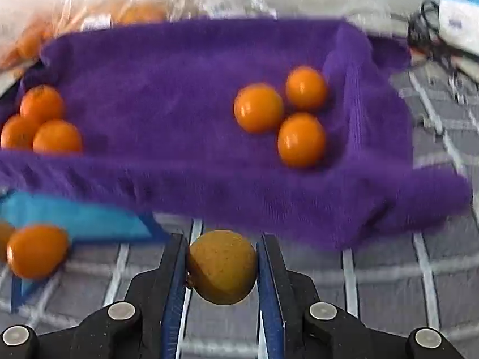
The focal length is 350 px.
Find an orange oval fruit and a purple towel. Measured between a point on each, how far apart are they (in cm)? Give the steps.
Orange oval fruit: pixel (257, 104), depth ~ 23.3 cm
Purple towel: pixel (147, 94), depth ~ 30.5 cm
Gap across the image ~ 9.3 cm
Depth gap = 30.5 - 23.3 = 7.2 cm
Total distance = sqrt(gap across the image**2 + depth gap**2) = sqrt(9.3**2 + 7.2**2) = 11.8 cm
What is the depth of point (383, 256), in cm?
16.6
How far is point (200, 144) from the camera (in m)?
0.246
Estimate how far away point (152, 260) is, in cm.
19.0
